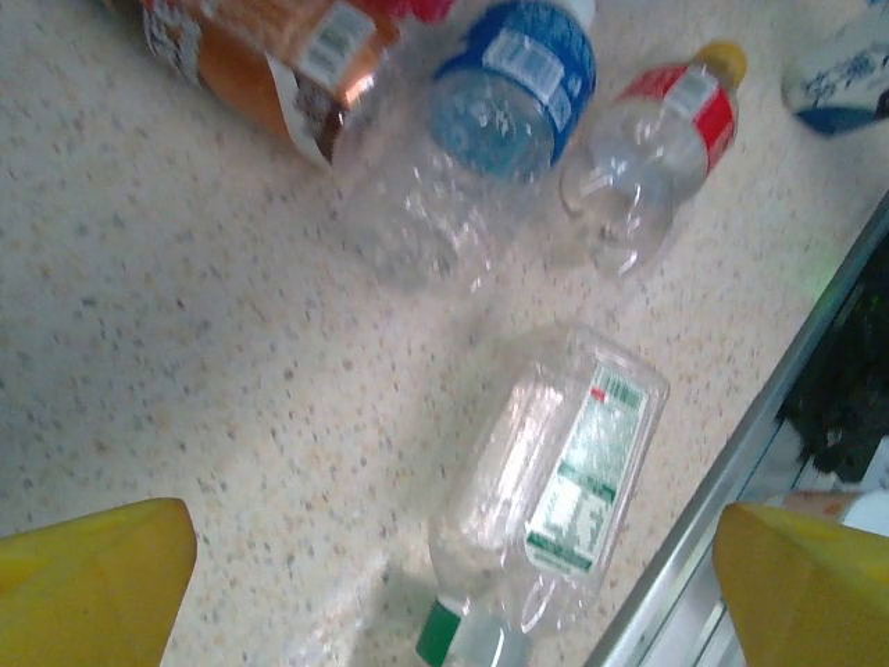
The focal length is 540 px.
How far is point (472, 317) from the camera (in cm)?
25.0
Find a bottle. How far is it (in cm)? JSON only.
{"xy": [522, 534], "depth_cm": 17.9}
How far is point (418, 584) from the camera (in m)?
0.221
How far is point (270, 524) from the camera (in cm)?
20.3
